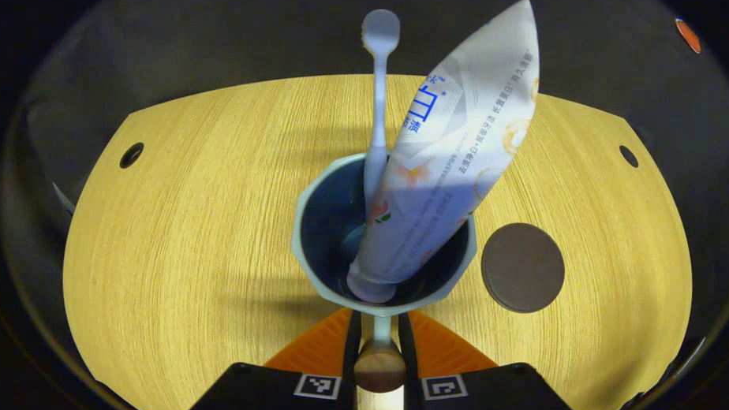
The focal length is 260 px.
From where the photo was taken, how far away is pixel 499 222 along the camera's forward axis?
0.776 ft

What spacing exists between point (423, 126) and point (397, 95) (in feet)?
0.994

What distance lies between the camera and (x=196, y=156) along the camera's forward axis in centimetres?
29.2

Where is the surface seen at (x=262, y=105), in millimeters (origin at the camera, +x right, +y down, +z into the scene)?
(-158, -171, 336)

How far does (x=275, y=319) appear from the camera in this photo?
198mm

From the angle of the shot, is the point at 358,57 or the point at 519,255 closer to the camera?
the point at 519,255

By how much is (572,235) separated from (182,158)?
0.531 metres

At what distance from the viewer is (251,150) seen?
0.294m

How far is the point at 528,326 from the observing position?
180mm

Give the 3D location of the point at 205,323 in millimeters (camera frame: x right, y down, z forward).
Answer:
(-162, 135, 190)

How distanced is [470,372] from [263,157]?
305 millimetres

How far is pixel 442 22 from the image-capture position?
0.236 metres

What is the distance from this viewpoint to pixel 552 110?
33.3 cm

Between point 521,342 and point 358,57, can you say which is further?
point 358,57

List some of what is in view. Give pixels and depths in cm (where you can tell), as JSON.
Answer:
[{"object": "coaster", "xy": [522, 266], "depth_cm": 20.7}, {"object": "desktop", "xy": [190, 244], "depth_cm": 23.2}, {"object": "cup", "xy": [325, 233]}]

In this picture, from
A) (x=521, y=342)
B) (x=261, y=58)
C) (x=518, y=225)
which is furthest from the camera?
(x=261, y=58)

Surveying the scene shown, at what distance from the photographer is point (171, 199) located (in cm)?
26.1

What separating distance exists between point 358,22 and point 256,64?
0.568 ft
